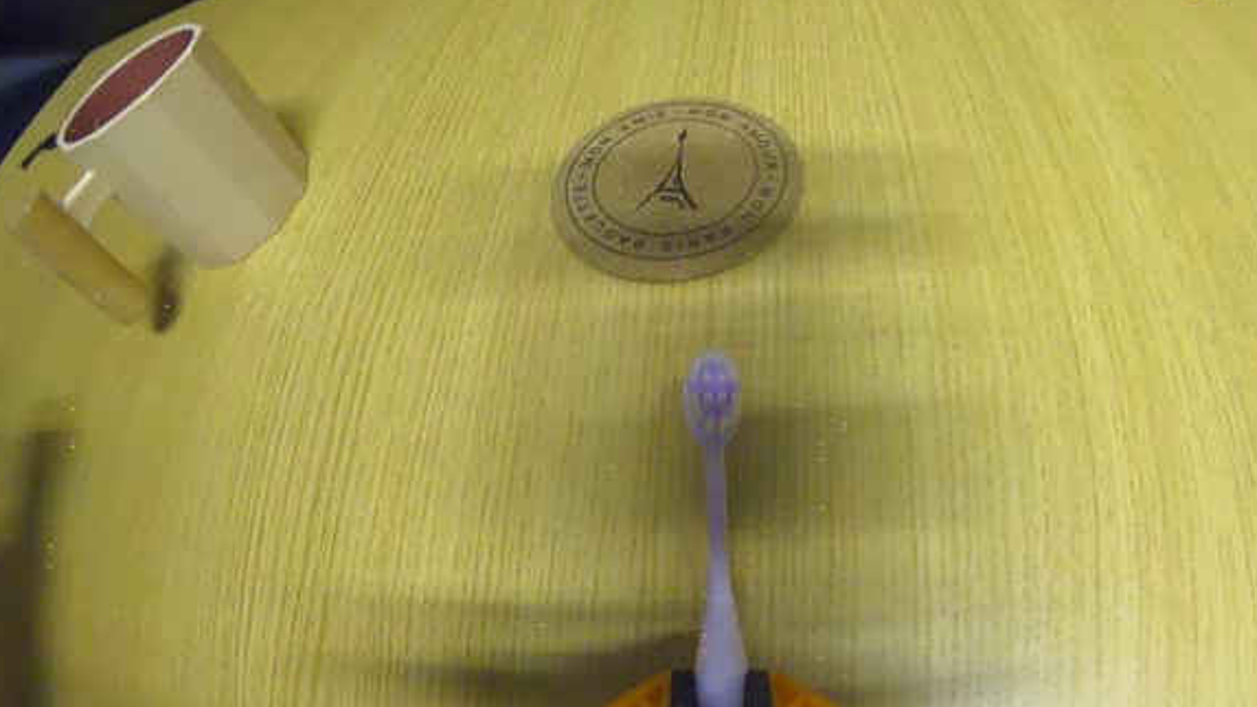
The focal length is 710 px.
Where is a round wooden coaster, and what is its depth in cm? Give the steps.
Pixel: (683, 178)
Endpoints: (551, 191), (799, 191)
Span in pixels = 799 - 551 = 248 px
Actual span ≈ 9.2 cm
Depth = focal length * actual span / span in pixels = 710 * 9.2 / 248 = 26.3 cm
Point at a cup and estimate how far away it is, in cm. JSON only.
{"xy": [176, 141], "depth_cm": 19.8}
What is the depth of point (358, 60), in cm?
32.3
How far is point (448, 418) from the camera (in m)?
0.219
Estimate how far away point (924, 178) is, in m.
0.238
